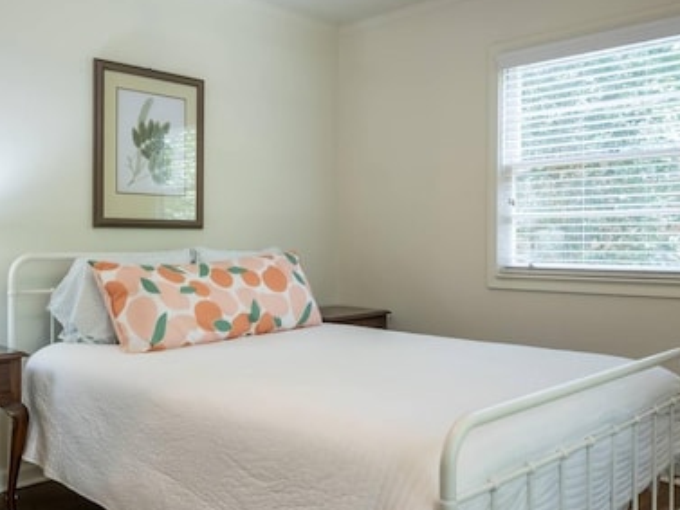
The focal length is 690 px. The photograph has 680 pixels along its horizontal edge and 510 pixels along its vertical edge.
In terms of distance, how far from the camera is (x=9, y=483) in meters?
2.44

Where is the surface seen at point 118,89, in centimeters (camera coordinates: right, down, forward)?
(-103, -77, 312)

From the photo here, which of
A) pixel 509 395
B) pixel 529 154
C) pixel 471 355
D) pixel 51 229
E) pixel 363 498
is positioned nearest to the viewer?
pixel 363 498

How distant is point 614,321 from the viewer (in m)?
3.24

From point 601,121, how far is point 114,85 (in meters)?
2.24

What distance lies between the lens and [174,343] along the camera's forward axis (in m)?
2.55

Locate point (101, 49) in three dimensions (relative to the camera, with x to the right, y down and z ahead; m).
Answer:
(-1.09, -0.94, 3.07)

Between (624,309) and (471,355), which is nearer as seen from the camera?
(471,355)

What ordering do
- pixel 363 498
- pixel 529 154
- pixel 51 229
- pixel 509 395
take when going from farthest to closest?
1. pixel 529 154
2. pixel 51 229
3. pixel 509 395
4. pixel 363 498

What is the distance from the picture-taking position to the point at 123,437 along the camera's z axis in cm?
205

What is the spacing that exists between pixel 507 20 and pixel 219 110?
1533 mm

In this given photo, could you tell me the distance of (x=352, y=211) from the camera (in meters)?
4.25

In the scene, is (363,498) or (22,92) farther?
(22,92)

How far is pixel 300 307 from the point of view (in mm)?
3092

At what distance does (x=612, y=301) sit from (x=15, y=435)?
2566 millimetres

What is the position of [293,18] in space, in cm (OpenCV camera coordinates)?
(-28, -137, 399)

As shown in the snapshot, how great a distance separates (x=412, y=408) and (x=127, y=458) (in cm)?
91

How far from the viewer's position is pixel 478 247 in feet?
12.0

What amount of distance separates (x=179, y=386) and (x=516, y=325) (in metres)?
2.05

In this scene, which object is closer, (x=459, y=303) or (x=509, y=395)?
(x=509, y=395)

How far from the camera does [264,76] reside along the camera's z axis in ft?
12.6

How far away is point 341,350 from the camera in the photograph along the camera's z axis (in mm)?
2517

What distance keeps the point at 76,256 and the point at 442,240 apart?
75.1 inches
